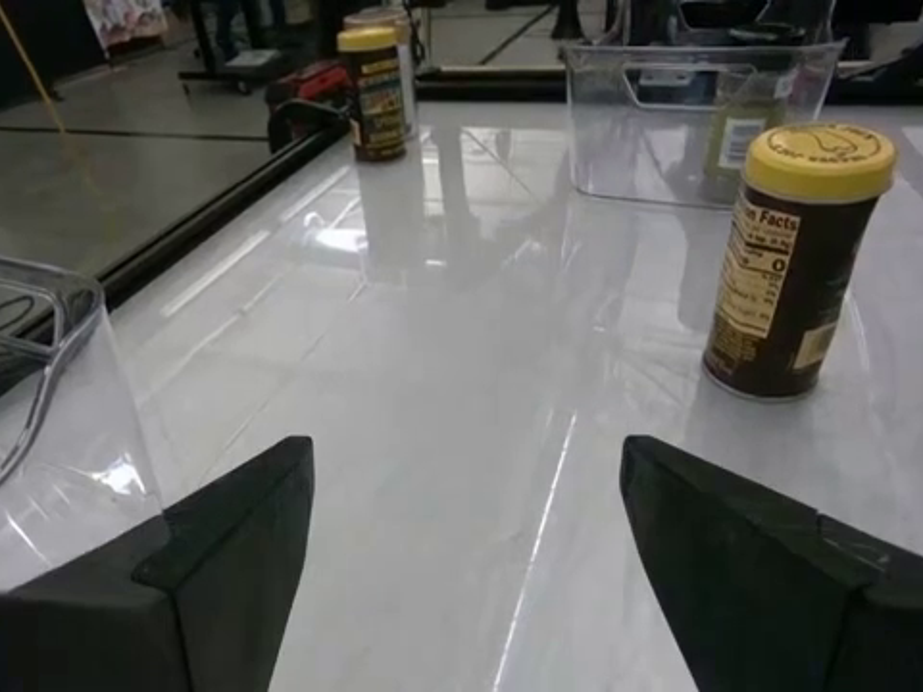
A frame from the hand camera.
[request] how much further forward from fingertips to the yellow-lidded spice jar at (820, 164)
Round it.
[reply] approximately 0.13 m
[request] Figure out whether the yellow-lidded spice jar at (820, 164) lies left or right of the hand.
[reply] right
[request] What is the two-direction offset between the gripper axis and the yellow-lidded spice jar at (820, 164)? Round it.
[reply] right 0.13 m; up 0.04 m
